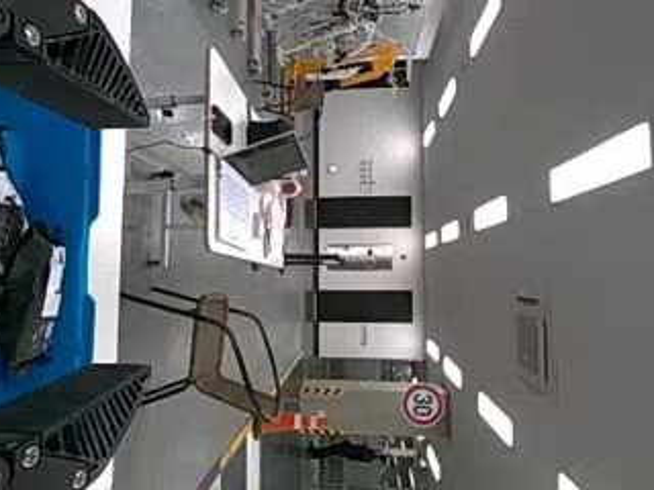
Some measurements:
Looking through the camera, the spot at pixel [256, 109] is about 471.5 cm away.
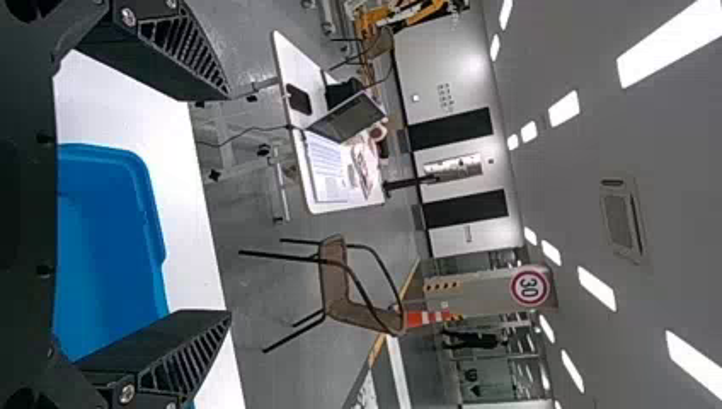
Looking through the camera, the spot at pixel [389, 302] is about 514.6 cm away.
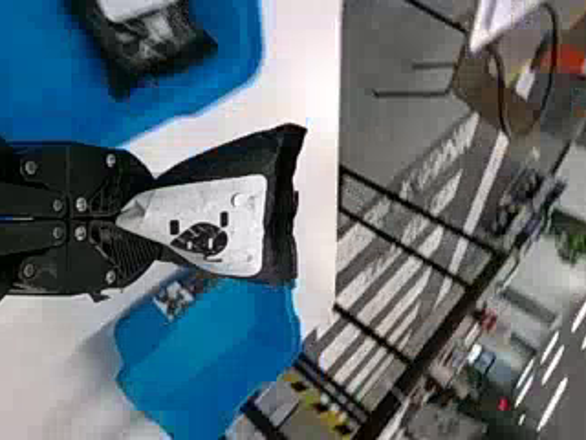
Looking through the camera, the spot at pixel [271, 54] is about 41.2 cm away.
